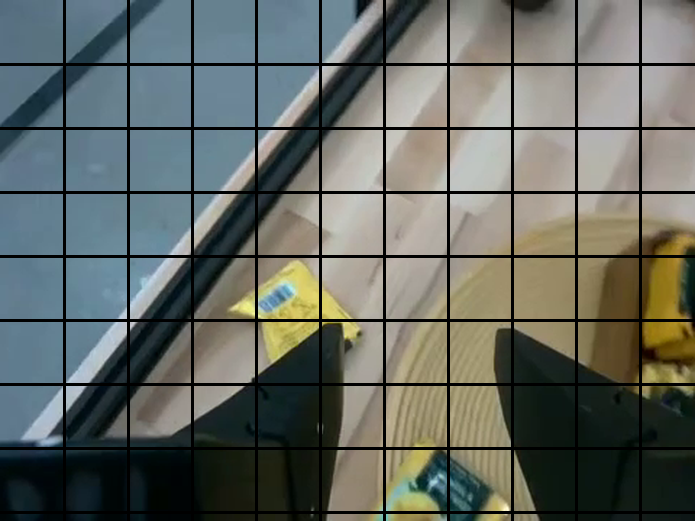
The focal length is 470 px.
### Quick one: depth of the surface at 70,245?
1.279 m

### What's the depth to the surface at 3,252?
1.275 m

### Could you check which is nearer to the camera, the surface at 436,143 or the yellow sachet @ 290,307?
The yellow sachet @ 290,307

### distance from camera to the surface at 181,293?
0.316 m

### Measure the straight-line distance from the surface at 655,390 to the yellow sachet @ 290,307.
0.220 m

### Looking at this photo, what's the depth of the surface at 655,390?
0.229 m

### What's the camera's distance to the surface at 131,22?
1.565 m

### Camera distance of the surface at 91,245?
1.278 m

